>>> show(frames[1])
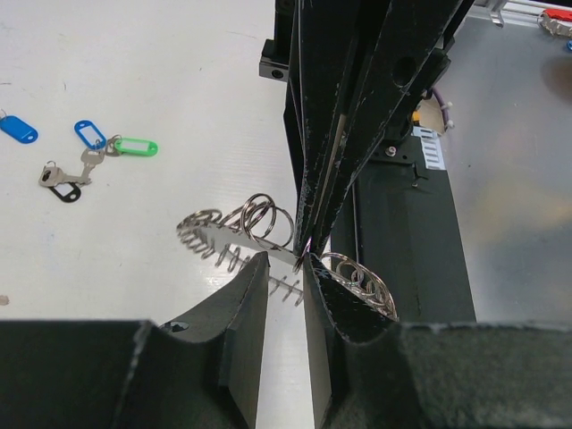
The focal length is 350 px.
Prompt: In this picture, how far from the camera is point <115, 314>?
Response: 34.2 centimeters.

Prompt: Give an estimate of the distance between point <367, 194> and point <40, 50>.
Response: 47.3 centimeters.

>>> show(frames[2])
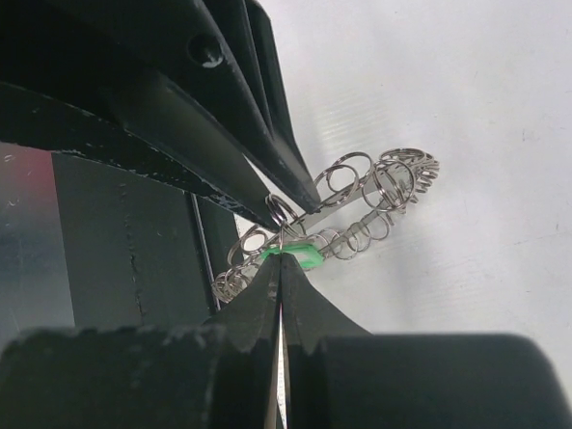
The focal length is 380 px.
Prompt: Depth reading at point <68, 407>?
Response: 2.9 centimeters.

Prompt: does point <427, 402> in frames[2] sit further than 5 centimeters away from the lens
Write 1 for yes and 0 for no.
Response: 0

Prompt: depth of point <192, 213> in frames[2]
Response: 32.4 centimeters.

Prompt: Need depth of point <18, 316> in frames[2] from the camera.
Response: 34.8 centimeters.

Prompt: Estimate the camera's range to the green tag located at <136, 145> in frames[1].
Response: 42.2 centimeters.

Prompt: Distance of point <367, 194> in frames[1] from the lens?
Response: 44.6 centimeters.

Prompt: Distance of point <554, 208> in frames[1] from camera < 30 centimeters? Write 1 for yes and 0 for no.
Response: 0

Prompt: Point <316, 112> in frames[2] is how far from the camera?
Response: 30.9 centimeters.

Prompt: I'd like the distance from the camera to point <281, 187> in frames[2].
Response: 13.7 centimeters.

